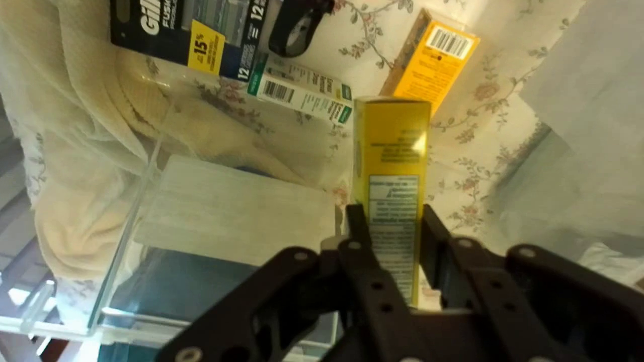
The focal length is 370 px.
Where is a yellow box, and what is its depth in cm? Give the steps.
Pixel: (439, 47)
Edges: (401, 50), (455, 80)
Apparent span = √((455 − 401)² + (80 − 50)²) = 62 px
Actual span ≈ 6.0 cm
Depth = focal length × actual span / apparent span = 370 × 6.0 / 62 = 35.8 cm
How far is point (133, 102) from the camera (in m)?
0.374
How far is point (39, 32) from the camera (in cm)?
32.3
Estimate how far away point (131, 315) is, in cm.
22.9
